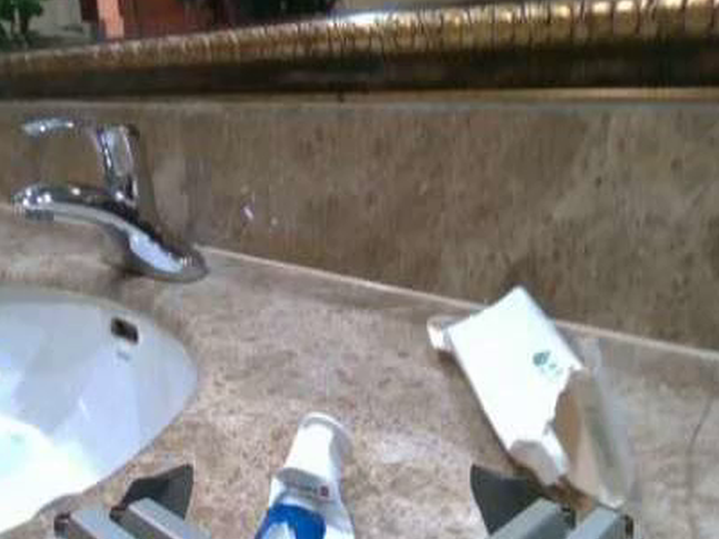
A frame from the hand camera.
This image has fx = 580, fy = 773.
**Question:** Do you have the packet in sight? Return a boolean.
**Answer:** True

**Question:** depth from camera for the spot at pixel [278, 174]
[millimetres]
**Answer:** 586

**Question:** what is distance of the spot at pixel [6, 0] to the camera
[millimetres]
**Answer:** 1068

